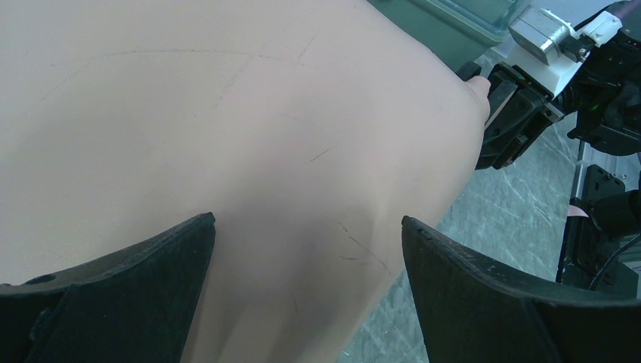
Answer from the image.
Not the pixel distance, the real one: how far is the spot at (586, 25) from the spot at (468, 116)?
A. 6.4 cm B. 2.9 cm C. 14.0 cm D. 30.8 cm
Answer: C
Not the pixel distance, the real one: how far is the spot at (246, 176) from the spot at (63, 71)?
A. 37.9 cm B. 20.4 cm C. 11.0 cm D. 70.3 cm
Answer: C
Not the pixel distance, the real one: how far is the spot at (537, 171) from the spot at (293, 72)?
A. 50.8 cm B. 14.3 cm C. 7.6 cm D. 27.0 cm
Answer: A
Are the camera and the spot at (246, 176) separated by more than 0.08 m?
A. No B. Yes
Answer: B
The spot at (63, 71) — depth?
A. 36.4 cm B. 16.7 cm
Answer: B
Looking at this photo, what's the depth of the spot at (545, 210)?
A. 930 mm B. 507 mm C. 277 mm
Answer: B
